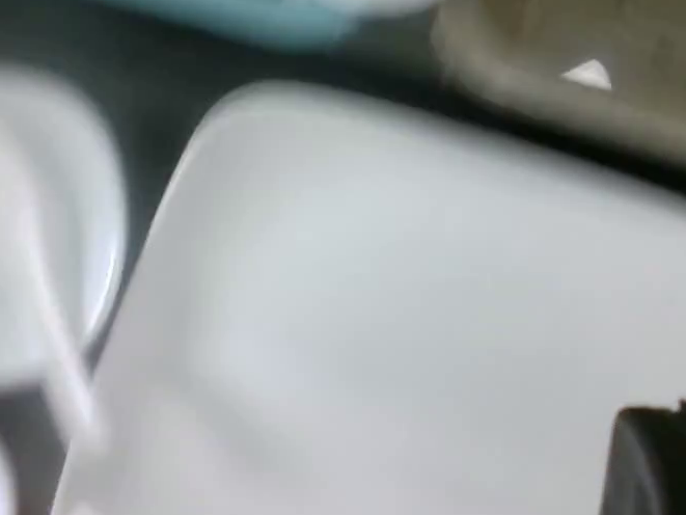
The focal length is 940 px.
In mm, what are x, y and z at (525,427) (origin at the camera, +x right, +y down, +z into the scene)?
(68, 63, 355)

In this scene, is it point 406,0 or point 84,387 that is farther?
point 84,387

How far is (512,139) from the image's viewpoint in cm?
36.0

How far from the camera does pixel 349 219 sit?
36.1 centimetres

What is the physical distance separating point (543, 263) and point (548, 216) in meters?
0.018

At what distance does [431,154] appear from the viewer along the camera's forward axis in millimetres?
355

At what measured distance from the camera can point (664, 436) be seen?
0.101m

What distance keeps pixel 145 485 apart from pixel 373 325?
107 millimetres

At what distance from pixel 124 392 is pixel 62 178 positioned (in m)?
0.086

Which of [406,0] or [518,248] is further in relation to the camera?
[518,248]

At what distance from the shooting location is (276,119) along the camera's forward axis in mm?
353

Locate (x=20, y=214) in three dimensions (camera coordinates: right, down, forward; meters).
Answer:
(-0.126, -0.017, 0.366)

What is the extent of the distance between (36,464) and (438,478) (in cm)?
15.7

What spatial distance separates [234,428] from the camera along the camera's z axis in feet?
1.195

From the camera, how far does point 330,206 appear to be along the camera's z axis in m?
0.361

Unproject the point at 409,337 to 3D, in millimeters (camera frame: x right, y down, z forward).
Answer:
(25, 31, 359)

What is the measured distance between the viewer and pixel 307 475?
0.361m

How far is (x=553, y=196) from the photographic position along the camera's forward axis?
1.160ft

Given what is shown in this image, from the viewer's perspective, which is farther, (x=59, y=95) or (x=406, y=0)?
(x=59, y=95)

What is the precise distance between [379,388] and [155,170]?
0.123 metres

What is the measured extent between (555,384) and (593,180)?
7.8 cm
